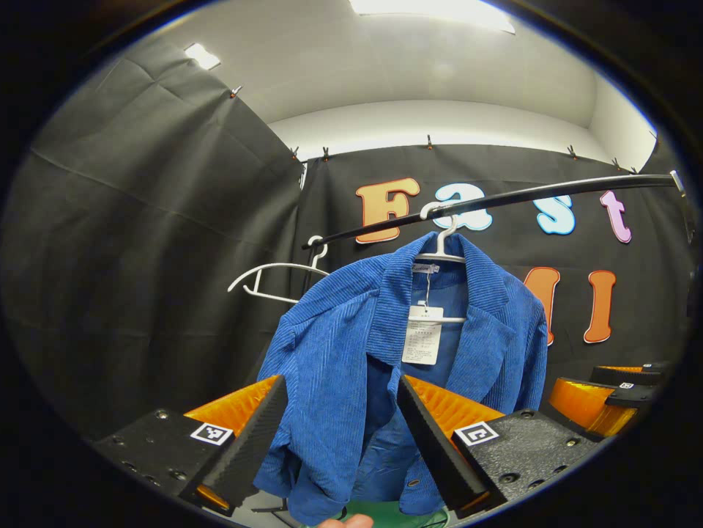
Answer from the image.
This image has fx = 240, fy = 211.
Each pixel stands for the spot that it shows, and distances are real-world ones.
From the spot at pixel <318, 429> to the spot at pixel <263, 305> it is 72.8 cm.
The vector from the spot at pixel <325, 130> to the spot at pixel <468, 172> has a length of 164.6 cm.
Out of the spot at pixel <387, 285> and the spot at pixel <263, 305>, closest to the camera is the spot at pixel <387, 285>.
